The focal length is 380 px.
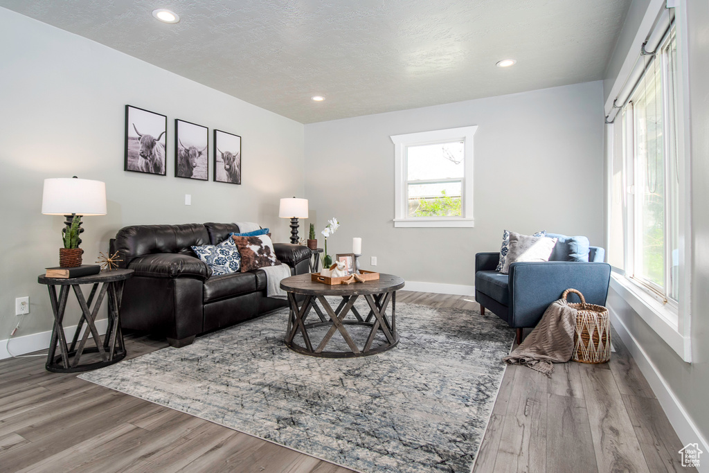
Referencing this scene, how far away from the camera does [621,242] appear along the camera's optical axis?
11.4 feet

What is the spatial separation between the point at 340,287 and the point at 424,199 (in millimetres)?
2821

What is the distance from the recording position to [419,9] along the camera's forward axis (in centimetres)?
271

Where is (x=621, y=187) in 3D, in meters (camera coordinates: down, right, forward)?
(-0.44, 2.41, 3.47)

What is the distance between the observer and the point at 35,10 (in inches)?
106

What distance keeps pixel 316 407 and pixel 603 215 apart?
370cm

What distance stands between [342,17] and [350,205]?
2.94 m

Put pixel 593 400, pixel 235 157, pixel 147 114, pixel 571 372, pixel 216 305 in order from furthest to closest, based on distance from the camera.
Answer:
pixel 235 157
pixel 147 114
pixel 216 305
pixel 571 372
pixel 593 400

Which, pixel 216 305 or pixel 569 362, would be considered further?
pixel 216 305

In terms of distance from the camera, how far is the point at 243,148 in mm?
4680

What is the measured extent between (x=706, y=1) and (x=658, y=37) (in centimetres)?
91

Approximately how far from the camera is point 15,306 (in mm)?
2727

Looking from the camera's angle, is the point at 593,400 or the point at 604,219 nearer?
the point at 593,400

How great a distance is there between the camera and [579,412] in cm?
182

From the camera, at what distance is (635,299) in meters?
2.47

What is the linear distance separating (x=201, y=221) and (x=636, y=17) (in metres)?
4.05

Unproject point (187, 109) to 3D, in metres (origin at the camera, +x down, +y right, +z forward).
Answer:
(-1.31, -1.73, 3.98)

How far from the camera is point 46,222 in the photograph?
2.88 metres

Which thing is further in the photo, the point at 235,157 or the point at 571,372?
the point at 235,157

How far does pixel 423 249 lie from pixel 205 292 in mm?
2946

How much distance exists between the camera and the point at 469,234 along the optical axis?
475cm

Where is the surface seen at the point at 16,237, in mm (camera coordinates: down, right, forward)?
(5, -2399, 2729)

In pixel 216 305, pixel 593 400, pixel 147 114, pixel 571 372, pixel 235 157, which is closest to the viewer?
pixel 593 400
